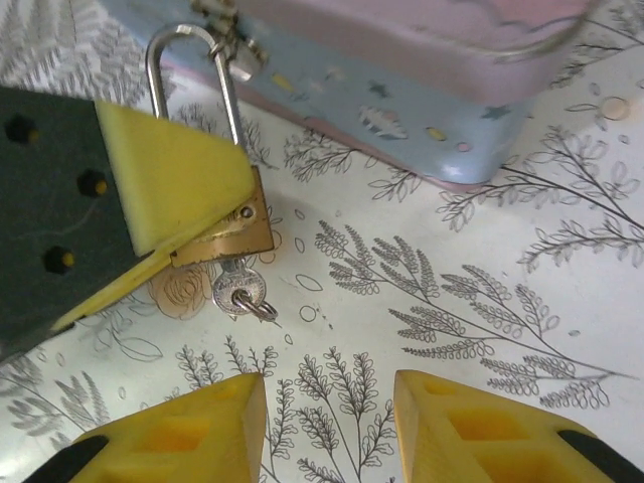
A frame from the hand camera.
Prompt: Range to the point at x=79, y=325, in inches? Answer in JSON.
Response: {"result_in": 6.5}

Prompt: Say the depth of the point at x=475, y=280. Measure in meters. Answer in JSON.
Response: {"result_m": 0.133}

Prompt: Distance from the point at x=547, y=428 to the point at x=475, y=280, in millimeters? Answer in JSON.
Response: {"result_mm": 74}

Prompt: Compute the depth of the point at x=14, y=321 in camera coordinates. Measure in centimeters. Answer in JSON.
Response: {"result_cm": 7.6}

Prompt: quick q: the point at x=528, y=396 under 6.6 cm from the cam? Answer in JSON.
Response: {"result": false}

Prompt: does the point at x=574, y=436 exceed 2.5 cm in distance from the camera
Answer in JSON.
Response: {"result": true}

